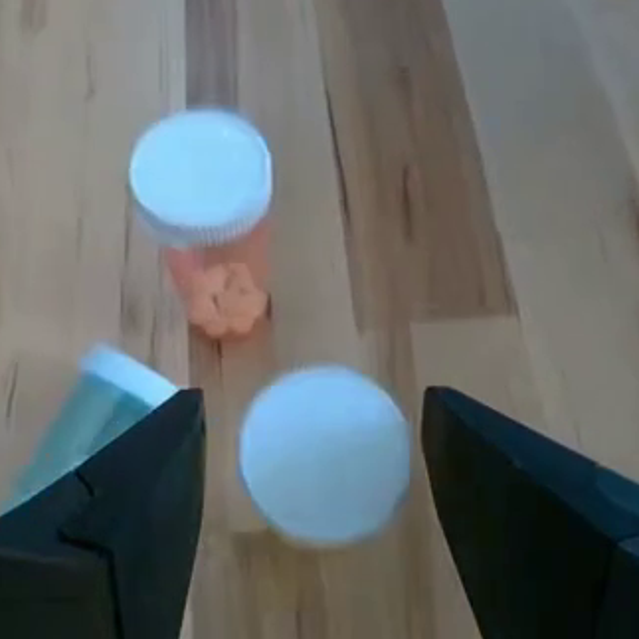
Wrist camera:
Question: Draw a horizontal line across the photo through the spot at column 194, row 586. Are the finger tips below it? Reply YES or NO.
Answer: NO.

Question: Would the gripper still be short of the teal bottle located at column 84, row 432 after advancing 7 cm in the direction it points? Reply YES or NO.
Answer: NO

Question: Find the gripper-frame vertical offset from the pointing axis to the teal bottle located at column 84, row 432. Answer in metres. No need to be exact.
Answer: It's 0.02 m down in the gripper's frame.

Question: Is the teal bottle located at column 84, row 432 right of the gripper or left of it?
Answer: Hmm, left.

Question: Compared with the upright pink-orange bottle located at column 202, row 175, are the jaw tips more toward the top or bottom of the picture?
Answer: The jaw tips are nearer the bottom of the picture than the upright pink-orange bottle located at column 202, row 175.

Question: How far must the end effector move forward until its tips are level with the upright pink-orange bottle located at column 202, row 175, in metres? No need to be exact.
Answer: 0.02 m more.

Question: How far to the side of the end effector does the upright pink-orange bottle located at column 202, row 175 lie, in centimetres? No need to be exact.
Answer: 2 cm left, roughly.

